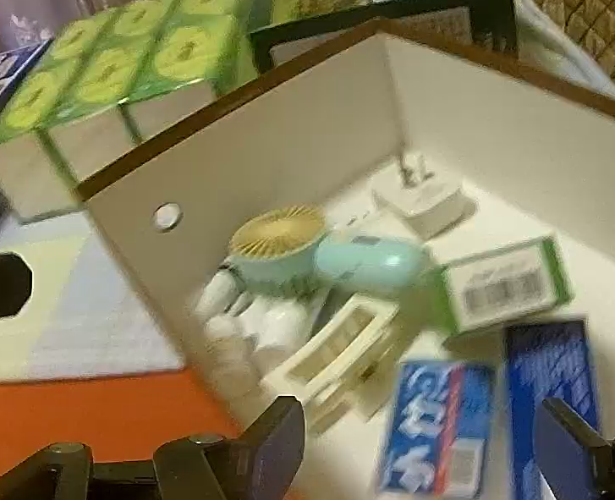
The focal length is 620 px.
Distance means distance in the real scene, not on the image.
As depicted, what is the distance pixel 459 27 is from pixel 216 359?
0.29 meters

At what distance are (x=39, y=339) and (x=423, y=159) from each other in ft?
1.08

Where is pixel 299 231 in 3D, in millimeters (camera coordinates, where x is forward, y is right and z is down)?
(382, -5, -11)

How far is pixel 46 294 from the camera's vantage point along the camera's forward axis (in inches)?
19.32

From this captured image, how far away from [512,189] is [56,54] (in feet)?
1.65

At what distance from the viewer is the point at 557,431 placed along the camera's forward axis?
0.11 meters

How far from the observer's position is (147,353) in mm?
415

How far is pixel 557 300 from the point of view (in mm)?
244

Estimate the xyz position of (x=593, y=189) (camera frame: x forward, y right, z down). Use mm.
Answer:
(340, 165, -36)

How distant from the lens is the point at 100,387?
0.41 m

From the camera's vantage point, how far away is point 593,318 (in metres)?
0.34

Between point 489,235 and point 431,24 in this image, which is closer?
point 489,235

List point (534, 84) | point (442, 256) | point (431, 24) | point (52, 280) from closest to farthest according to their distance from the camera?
point (534, 84)
point (442, 256)
point (431, 24)
point (52, 280)

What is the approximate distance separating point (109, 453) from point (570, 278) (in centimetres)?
30.6

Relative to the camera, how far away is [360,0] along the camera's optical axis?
0.44 m

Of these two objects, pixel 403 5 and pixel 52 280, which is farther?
pixel 52 280

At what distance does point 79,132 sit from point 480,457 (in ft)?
1.34

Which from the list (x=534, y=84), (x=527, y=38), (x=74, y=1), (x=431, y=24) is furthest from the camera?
(x=74, y=1)

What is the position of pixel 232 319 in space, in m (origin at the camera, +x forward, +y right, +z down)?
(0.387, -0.047, 0.042)

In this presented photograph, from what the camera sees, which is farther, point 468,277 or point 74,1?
point 74,1

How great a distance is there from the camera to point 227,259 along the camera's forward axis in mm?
453

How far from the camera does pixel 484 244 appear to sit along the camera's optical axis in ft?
1.32

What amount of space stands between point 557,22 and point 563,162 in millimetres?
334
